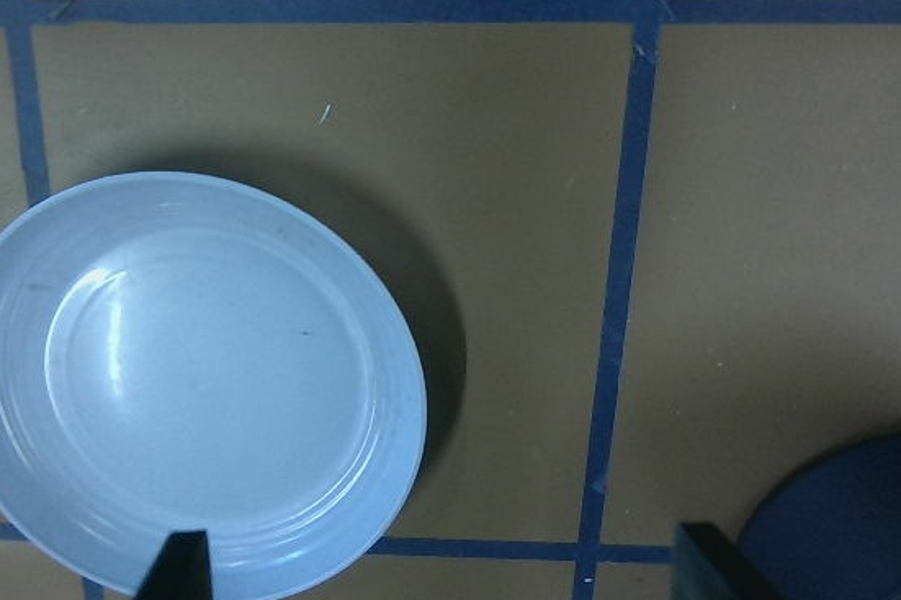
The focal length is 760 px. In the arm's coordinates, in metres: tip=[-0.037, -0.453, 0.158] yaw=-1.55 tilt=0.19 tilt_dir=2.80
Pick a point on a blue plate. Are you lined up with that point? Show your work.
Blue plate: at (182, 386)
Where the gripper would land: (436, 306)
Offset right in the image ≈ -0.111 m
Offset up in the image ≈ -0.037 m
Image right, in the arm's axes = (cos(yaw), sin(yaw)) = (cos(-1.55), sin(-1.55)) = (0.021, -1.000)
Image up, in the arm's axes = (-sin(yaw), cos(yaw)) = (1.000, 0.021)
Move = offset right · image right + offset up · image up = -0.111 · (0.021, -1.000) + (-0.037) · (1.000, 0.021) = (-0.039, 0.110) m
Goal = tip + move = (-0.037, -0.453) + (-0.039, 0.110) = (-0.076, -0.343) m
Length of the move = √((-0.039)² + 0.110²) = 0.117 m
Lined up (within 0.02 m)? 0.117 ≥ 0.02, so no
